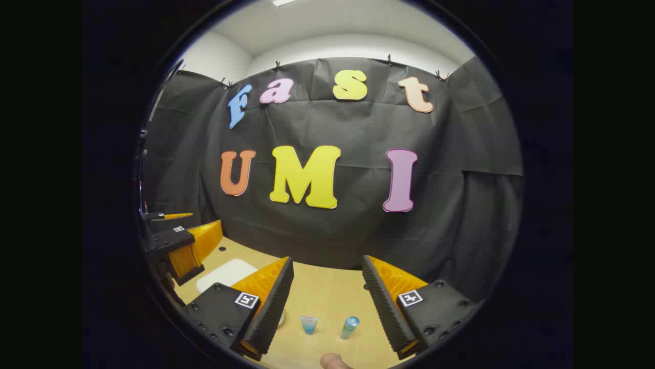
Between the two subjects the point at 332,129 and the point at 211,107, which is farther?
the point at 211,107

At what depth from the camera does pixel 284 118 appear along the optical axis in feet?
2.590

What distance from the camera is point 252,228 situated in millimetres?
931

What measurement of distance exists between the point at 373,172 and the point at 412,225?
0.349 meters

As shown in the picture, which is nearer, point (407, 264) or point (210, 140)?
point (407, 264)

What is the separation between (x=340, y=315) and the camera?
1.588 feet

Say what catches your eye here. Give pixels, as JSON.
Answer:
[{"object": "small blue cup", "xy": [308, 324]}, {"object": "blue-capped bottle", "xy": [350, 327]}]

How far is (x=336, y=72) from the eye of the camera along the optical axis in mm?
694

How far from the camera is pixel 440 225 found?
709 millimetres

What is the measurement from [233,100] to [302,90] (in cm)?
58.5

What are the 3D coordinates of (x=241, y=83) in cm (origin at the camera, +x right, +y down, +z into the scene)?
(-65.8, -100.9, 86.8)

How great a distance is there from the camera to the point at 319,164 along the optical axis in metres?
0.775

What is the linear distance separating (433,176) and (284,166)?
747mm

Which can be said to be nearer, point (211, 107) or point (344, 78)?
point (344, 78)

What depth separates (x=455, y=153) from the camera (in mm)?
665

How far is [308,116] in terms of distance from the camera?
765 millimetres

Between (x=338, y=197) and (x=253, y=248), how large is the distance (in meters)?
0.672

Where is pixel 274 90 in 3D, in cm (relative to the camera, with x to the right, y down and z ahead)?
(-32.4, -76.2, 79.5)
